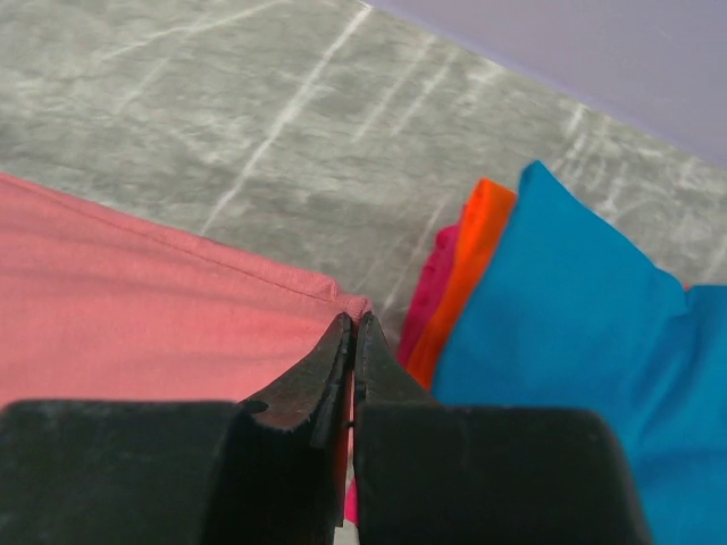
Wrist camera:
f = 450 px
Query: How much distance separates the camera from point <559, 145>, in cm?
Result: 30.8 centimetres
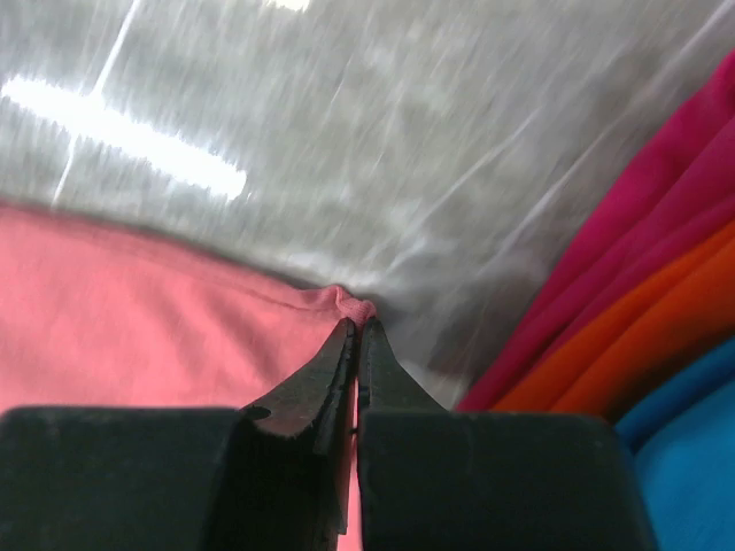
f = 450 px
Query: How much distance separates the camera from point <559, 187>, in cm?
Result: 12.5 centimetres
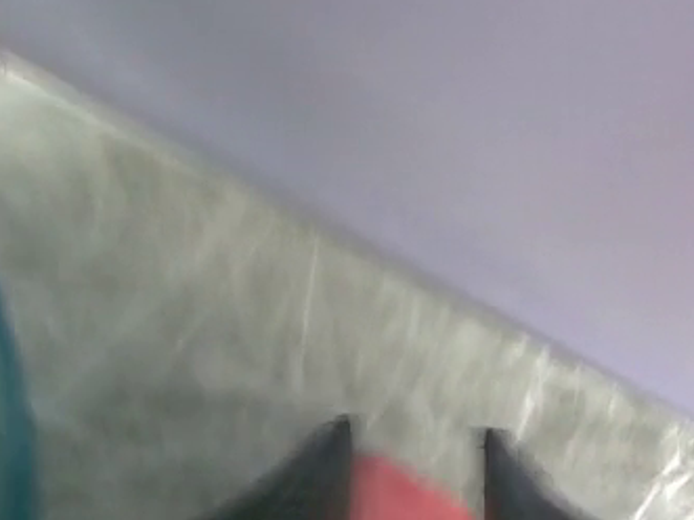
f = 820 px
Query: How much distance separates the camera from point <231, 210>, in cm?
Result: 20.1 centimetres
